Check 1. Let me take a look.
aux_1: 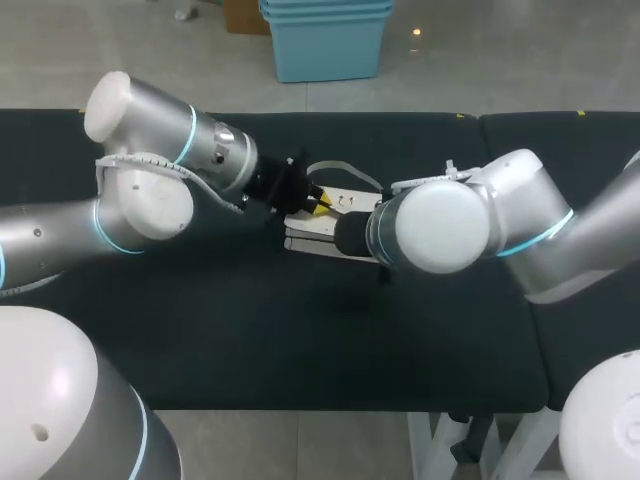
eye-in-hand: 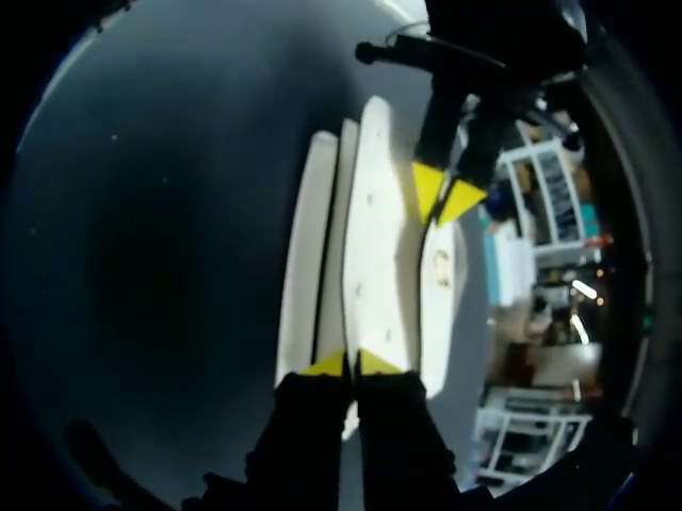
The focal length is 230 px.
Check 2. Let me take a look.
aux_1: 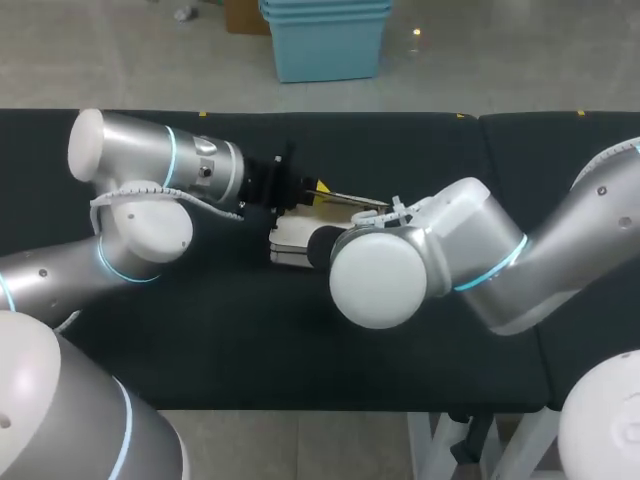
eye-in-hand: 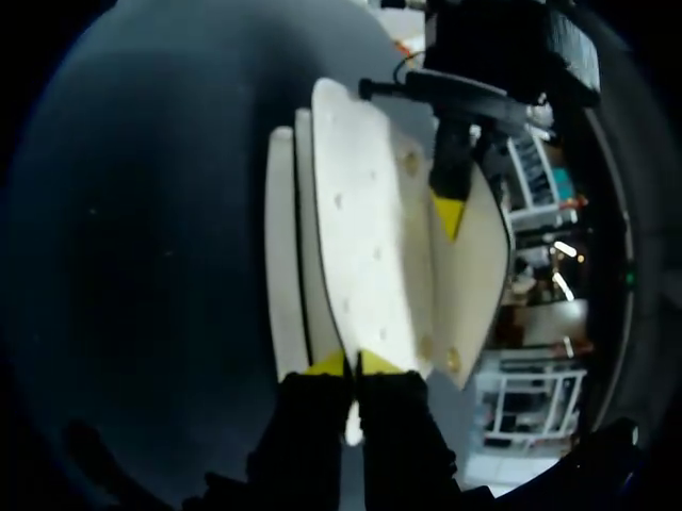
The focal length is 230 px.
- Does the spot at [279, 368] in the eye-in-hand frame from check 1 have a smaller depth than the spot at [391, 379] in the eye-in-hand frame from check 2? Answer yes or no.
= no
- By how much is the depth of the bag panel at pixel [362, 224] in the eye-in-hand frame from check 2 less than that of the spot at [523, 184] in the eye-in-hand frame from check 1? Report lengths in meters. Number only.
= 1.927
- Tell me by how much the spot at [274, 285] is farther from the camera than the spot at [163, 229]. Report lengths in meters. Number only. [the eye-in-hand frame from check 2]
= 0.038
